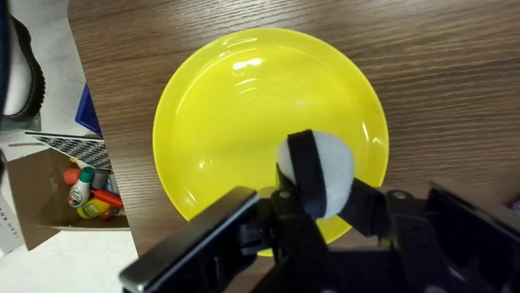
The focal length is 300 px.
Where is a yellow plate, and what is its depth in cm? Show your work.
Location: (227, 122)
Edge pixels: (152, 136), (377, 96)
Span in the image = sqrt((377 - 152)^2 + (136 - 96)^2) = 229 px
True span ≈ 18.5 cm
Distance from the camera = focal length * true span / span in the image = 300 * 18.5 / 229 = 24.2 cm
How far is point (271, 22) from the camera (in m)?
0.241
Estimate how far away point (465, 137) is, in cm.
24.4
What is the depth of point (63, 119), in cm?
107.8
